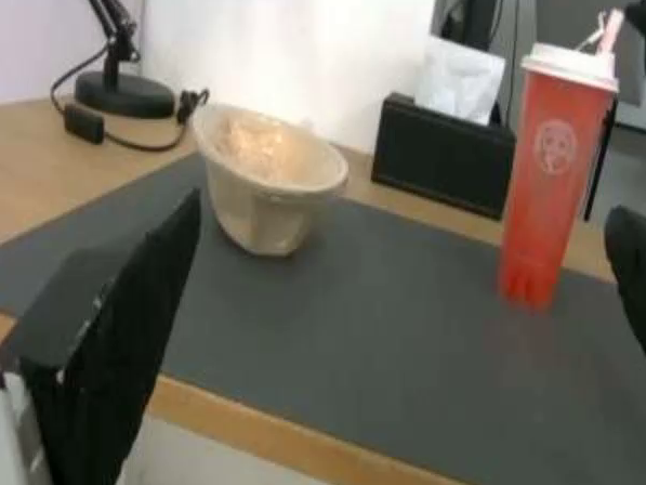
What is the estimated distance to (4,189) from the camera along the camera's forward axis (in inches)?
19.60

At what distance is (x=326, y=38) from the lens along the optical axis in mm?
928

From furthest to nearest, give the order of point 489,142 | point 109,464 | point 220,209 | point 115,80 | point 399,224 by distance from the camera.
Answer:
1. point 115,80
2. point 489,142
3. point 399,224
4. point 220,209
5. point 109,464

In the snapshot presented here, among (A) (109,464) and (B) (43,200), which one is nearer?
(A) (109,464)

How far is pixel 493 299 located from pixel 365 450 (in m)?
0.253

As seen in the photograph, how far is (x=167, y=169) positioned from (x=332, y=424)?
39.5cm

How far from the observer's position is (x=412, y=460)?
0.990 ft

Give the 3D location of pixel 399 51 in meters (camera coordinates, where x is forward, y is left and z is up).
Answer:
(0.902, -0.134, 0.249)

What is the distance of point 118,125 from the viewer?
75.3cm

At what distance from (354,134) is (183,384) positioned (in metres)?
0.676

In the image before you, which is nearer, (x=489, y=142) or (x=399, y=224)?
(x=399, y=224)

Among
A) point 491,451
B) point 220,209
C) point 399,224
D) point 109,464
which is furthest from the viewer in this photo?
point 399,224

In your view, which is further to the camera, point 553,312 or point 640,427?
point 553,312

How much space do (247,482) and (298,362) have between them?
941 mm

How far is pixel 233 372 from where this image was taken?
1.110 ft

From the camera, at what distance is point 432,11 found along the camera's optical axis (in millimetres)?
877

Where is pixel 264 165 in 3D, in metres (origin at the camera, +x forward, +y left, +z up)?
(0.582, 0.063, 0.064)

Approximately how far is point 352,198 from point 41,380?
0.622 metres

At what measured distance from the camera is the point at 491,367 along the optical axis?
400 mm

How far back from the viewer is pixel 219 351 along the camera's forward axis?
0.353 metres

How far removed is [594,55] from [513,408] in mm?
262

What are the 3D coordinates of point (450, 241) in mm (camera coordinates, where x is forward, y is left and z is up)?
(623, -153, 1)

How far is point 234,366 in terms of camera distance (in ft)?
1.124
